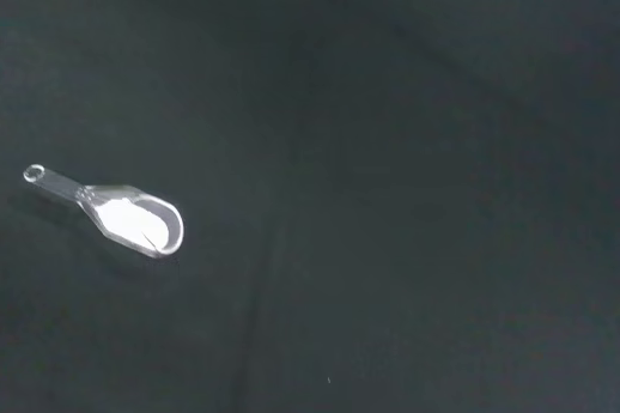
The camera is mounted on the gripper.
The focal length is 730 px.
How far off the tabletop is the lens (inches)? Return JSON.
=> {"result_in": 17.0}
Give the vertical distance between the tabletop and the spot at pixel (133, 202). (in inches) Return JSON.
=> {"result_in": 0.8}
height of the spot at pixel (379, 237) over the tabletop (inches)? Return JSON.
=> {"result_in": 0.0}
